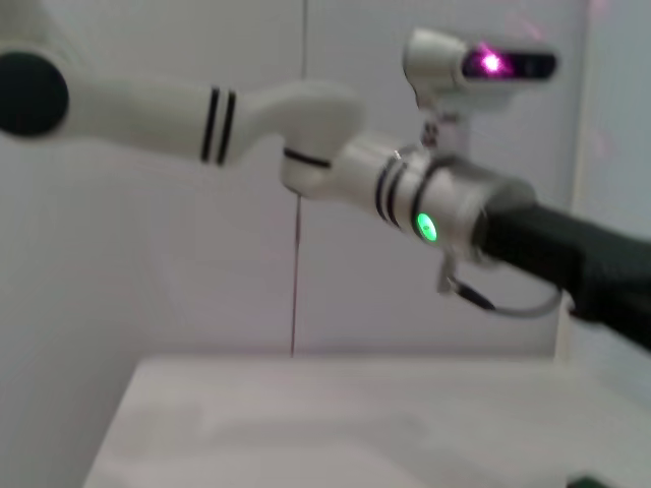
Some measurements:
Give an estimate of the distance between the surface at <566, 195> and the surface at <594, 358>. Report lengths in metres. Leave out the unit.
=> 0.246
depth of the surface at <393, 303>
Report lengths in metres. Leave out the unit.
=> 0.891
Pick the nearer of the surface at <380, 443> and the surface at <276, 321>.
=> surface at <380, 443>
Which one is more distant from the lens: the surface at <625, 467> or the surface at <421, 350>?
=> surface at <421, 350>
